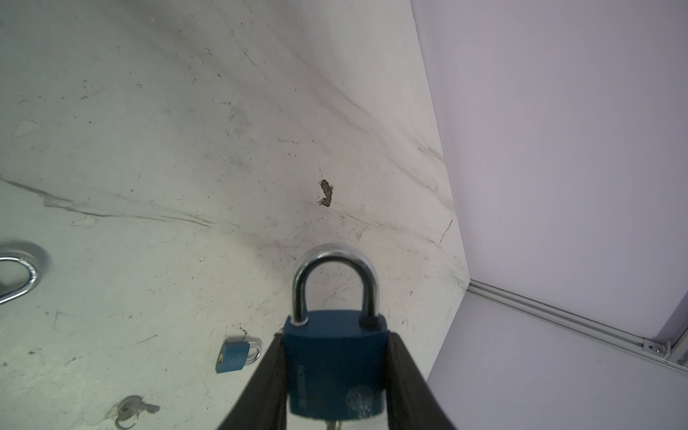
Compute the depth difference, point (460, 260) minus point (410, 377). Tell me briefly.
Around 581 mm deeper.

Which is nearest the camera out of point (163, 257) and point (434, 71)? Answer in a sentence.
Point (163, 257) is closest.

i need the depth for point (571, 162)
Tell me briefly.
384 mm, roughly.

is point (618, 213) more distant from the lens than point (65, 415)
Yes.

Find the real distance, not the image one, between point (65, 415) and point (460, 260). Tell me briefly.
About 707 mm.

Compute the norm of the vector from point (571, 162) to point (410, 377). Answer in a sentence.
I get 488 mm.

